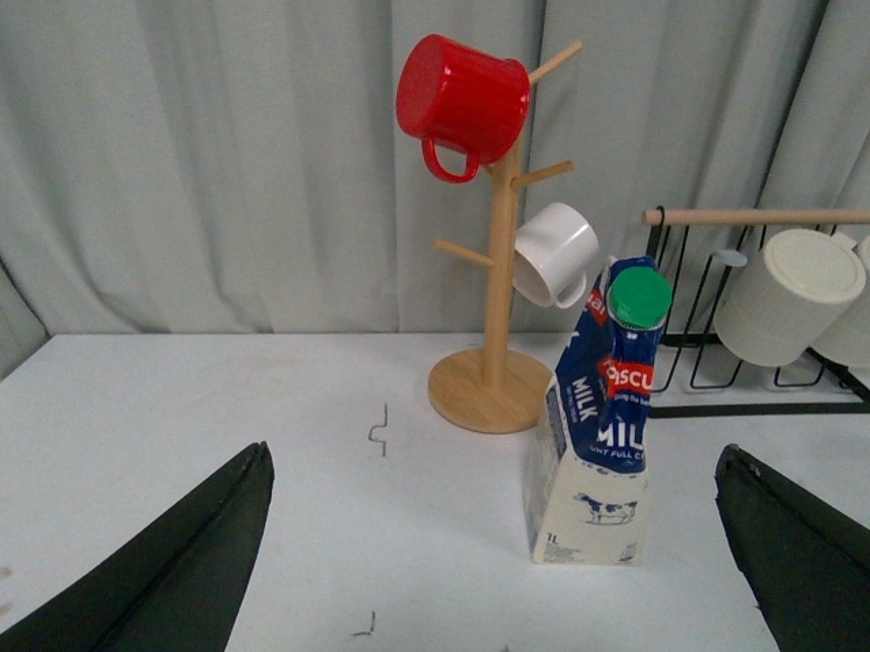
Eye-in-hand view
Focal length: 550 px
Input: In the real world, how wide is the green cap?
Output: 3 cm
